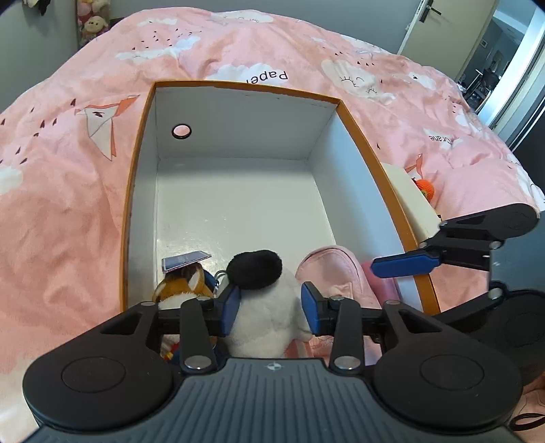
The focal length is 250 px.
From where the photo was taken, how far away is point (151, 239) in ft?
0.737

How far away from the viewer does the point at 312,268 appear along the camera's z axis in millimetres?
228

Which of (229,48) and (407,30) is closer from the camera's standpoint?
(229,48)

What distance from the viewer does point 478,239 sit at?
132mm

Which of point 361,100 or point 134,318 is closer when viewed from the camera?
point 134,318

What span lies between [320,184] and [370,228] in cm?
10.9

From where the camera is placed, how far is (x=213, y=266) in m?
0.242

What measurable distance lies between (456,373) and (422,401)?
15 millimetres

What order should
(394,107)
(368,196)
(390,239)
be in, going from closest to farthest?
(390,239), (368,196), (394,107)

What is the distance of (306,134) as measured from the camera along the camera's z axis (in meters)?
0.308

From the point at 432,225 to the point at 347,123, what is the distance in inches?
6.25

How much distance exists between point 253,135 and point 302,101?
0.073m

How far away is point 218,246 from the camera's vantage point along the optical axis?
0.838ft

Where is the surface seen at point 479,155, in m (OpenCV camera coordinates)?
(0.490, -0.170, 0.436)

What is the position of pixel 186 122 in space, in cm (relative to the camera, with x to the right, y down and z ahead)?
(-9.7, -11.6, 25.5)

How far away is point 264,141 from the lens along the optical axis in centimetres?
30.7

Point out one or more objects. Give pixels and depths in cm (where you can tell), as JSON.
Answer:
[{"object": "black hat", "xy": [255, 270], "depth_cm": 15.0}, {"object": "fox plush", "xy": [181, 286]}, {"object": "pink pouch", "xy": [330, 273], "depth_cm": 20.8}, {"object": "orange-rimmed white box", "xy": [238, 126], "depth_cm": 27.7}, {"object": "pink case", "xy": [382, 286], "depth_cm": 20.1}, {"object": "cream box", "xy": [409, 198], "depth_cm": 29.8}]

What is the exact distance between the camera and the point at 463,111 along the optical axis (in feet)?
2.228
